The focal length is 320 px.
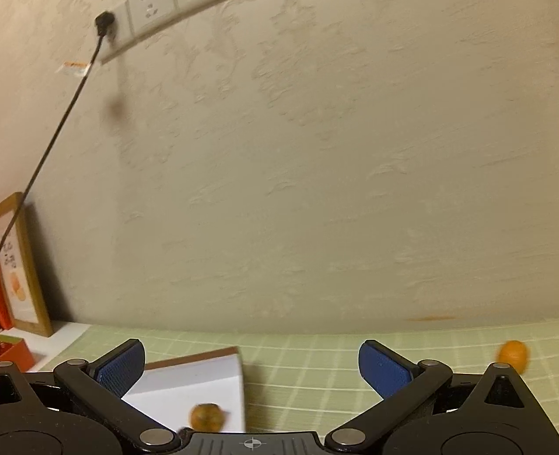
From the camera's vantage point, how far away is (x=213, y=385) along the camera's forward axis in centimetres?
36.5

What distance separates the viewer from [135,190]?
0.495 meters

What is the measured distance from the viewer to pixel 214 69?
39.9 cm

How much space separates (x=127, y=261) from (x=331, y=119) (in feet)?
1.383

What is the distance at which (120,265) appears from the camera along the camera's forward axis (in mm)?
554

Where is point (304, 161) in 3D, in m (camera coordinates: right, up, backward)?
(0.032, 0.081, -0.402)

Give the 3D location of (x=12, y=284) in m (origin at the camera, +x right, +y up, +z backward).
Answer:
(-0.686, -0.129, -0.630)

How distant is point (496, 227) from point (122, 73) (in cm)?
57.6

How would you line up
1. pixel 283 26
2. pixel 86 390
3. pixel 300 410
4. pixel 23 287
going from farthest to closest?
pixel 23 287
pixel 283 26
pixel 300 410
pixel 86 390

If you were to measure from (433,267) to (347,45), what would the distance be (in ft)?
0.956

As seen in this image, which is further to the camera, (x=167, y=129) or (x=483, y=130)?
(x=167, y=129)

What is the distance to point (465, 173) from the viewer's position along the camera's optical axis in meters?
0.341

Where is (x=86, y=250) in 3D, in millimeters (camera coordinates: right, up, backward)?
(-387, -38, -576)

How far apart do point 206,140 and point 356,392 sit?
1.207 feet

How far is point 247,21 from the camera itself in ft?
1.201

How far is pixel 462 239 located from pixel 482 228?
0.098 ft

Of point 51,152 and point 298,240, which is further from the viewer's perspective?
point 51,152

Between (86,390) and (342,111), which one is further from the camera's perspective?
(342,111)

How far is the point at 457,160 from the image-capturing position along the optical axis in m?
0.341

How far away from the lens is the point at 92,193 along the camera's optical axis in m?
0.528

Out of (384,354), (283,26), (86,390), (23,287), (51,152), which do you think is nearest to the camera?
(86,390)

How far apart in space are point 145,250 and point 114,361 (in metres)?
0.464

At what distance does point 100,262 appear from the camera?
1.871 ft
